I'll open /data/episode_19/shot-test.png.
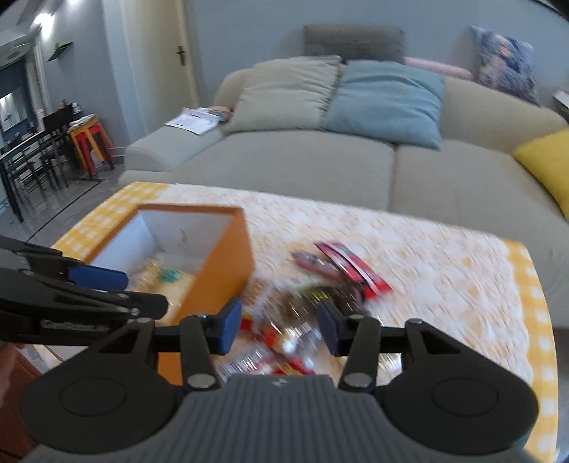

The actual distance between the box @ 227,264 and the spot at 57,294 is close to 25.0 centimeters.
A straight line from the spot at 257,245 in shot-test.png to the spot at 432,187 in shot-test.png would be 46.7 centimeters long.
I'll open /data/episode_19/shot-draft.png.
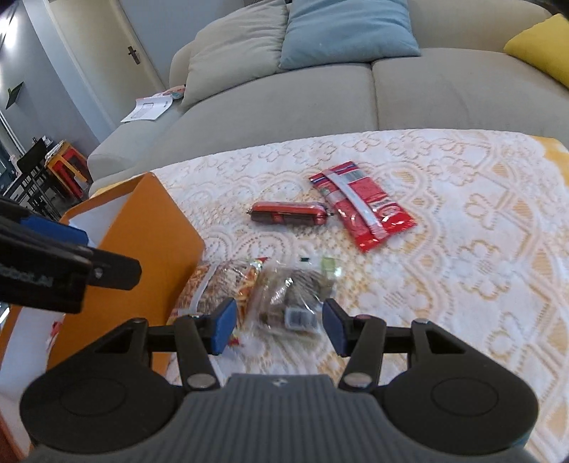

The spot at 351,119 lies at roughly 44.5 centimeters from the camera.
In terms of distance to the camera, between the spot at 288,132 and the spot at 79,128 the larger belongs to the spot at 79,128.
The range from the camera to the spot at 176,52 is 116.1 centimeters.
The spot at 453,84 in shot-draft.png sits 39.6 centimeters from the camera.
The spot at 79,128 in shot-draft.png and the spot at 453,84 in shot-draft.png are 269.0 centimeters apart.
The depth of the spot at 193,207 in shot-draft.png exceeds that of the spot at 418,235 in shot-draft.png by 16.3 centimeters.
